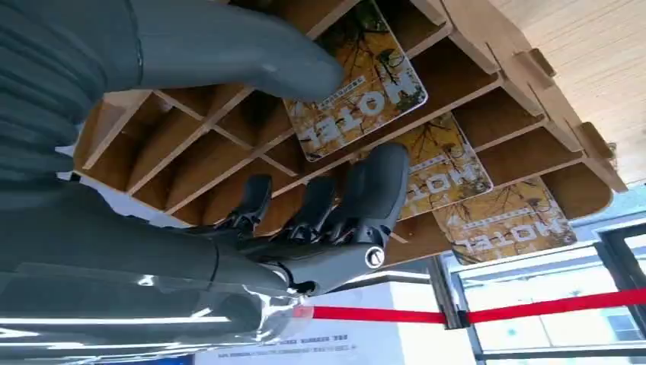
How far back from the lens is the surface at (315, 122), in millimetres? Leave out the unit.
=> 141
